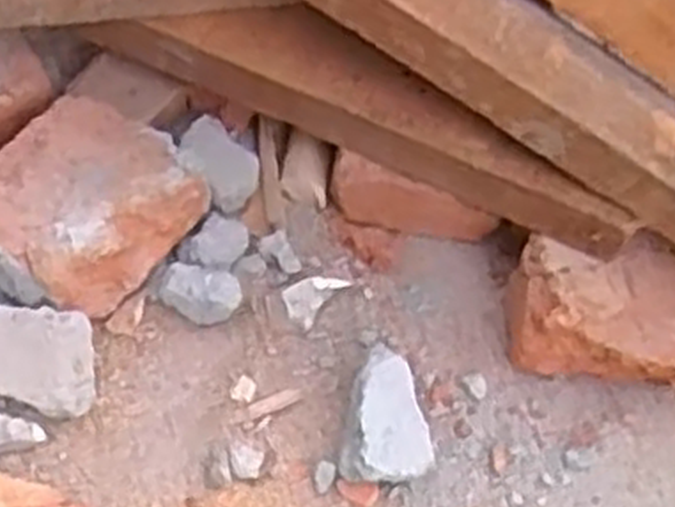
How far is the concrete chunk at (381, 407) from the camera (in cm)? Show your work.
Opposite edges: (399, 353), (377, 486)
Real size ≈ 7.2 cm
Size in pixels = √((399 − 377)² + (486 − 353)²) = 135 px
Focal length ≈ 1110 px
Distance = focal length × real size / size in pixels = 1110 × 7.2 / 135 = 59.2 cm
